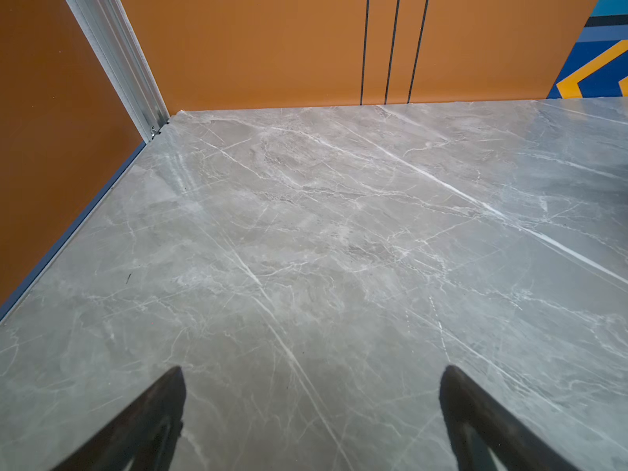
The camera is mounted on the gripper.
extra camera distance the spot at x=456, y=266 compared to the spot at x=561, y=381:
5.3 cm
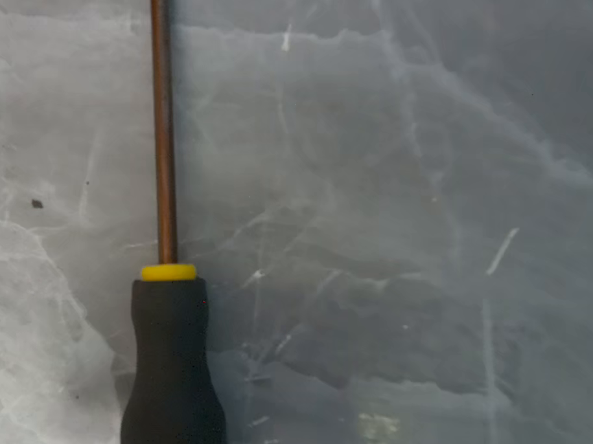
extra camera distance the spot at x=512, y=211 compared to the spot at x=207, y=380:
2.5 cm
